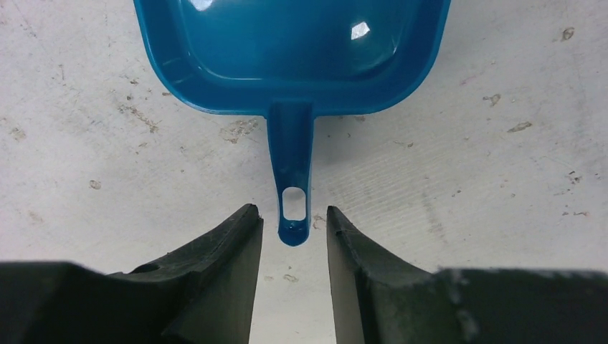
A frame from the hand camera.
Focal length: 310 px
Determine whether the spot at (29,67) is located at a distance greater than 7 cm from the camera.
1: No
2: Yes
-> 2
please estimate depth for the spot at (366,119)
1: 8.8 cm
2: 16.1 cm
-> 2
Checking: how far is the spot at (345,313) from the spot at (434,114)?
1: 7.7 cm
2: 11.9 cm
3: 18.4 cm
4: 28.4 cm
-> 2
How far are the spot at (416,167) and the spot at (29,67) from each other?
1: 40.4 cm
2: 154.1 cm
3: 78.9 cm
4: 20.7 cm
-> 4
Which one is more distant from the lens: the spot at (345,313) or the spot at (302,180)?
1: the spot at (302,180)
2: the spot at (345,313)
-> 1
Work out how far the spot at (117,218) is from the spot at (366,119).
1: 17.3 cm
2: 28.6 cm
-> 1
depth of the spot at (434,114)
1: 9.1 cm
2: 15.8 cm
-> 2
